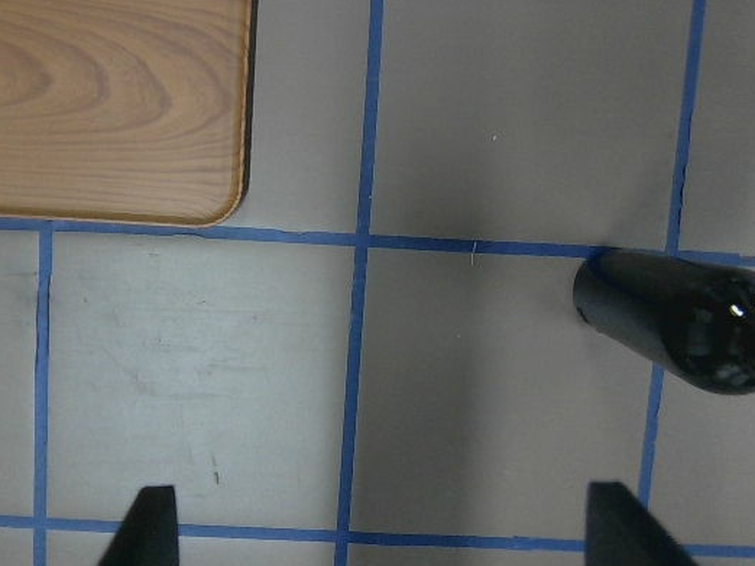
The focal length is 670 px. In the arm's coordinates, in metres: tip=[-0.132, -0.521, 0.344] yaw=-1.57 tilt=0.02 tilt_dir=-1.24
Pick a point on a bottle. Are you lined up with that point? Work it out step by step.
Bottle: at (702, 320)
Spot straight below the gripper: (333, 289)
Error right in the picture: about 0.190 m
Error up in the picture: about 0.004 m
Picture right, in the arm's axes = (cos(yaw), sin(yaw)) = (cos(-1.57), sin(-1.57)) = (0.001, -1.000)
Picture up, in the arm's axes = (-sin(yaw), cos(yaw)) = (1.000, 0.001)
Move = error right * picture right + error up * picture up = 0.190 * (0.001, -1.000) + 0.004 * (1.000, 0.001) = (0.004, -0.190) m
New position = tip + move = (-0.132, -0.521) + (0.004, -0.190) = (-0.128, -0.711) m
Distance to move = sqrt(0.004^2 + (-0.190)^2) = 0.190 m
Lined up (within 0.02 m)? 0.190 >= 0.02, so no
